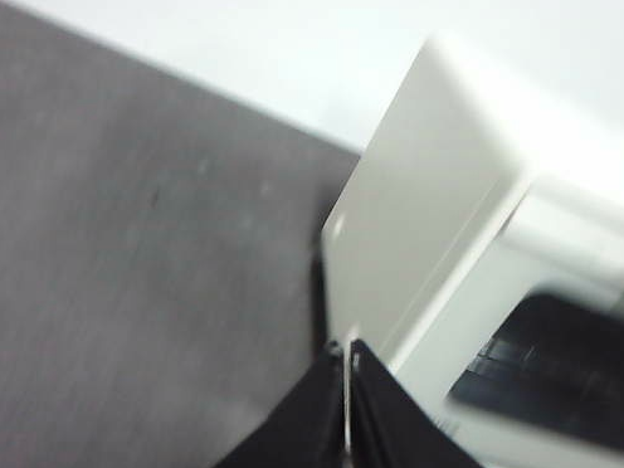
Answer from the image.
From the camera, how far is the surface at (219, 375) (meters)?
0.347 m

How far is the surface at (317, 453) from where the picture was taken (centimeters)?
7.9 cm

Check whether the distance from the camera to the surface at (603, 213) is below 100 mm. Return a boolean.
False

